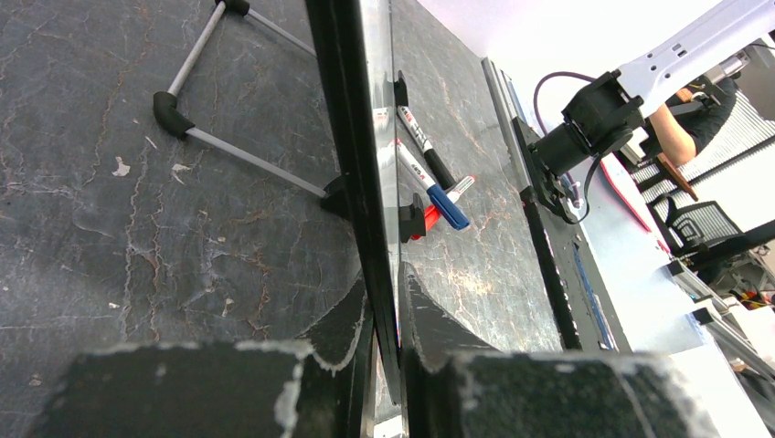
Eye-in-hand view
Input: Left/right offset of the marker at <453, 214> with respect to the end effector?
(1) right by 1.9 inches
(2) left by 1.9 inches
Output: (1) right by 1.9 inches
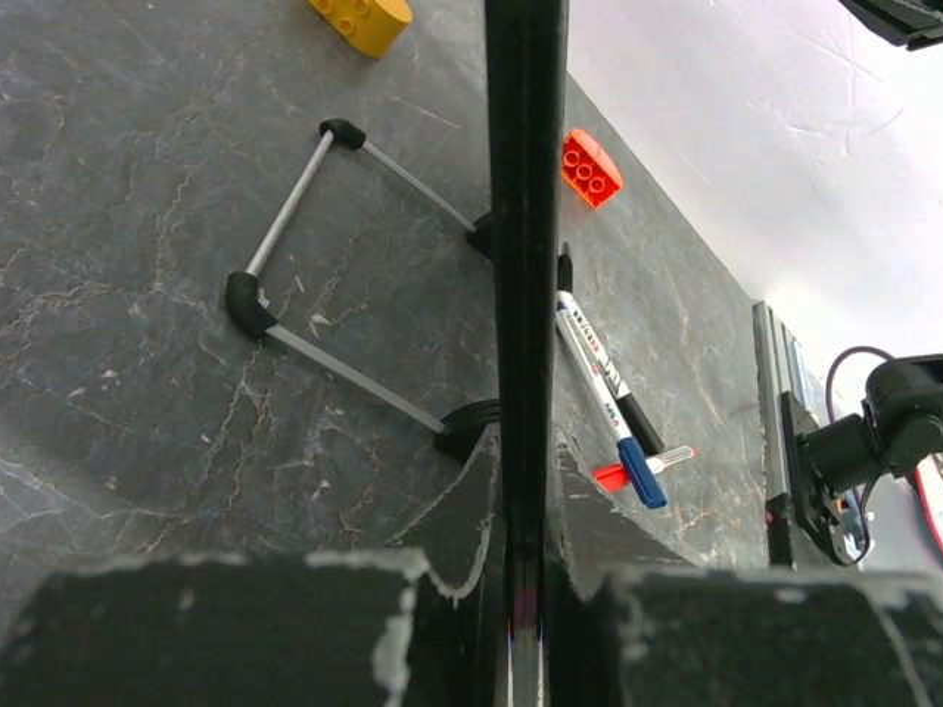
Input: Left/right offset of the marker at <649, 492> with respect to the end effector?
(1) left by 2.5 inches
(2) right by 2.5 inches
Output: (2) right by 2.5 inches
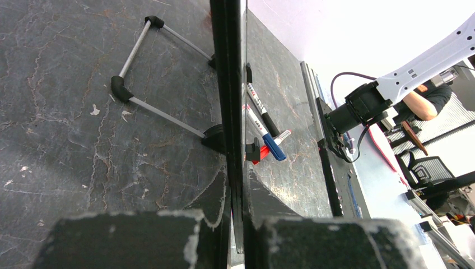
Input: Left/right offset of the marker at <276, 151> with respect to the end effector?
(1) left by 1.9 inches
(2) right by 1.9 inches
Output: (2) right by 1.9 inches
